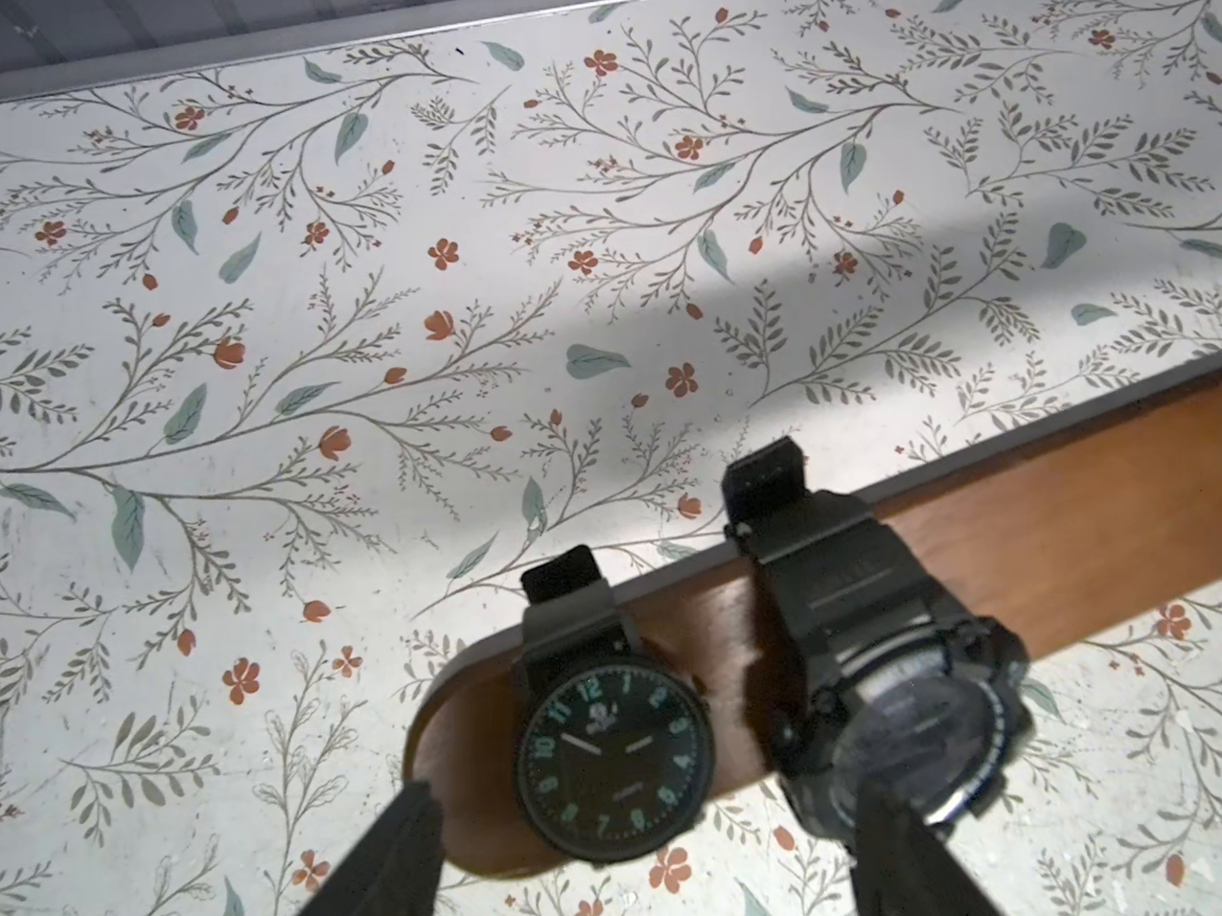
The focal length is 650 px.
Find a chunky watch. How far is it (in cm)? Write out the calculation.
Position in the image: (611, 753)
Edge pixels: (522, 704), (703, 705)
Apparent size = sqrt((703 - 522)**2 + (705 - 704)**2) = 181 px
Real size ~ 3.4 cm
Depth = focal length * real size / apparent size = 650 * 3.4 / 181 = 12.2 cm
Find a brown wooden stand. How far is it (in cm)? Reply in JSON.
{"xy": [1091, 514], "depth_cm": 14.1}
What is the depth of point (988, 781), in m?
0.130
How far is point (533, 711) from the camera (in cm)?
12.0
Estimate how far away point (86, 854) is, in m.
0.259
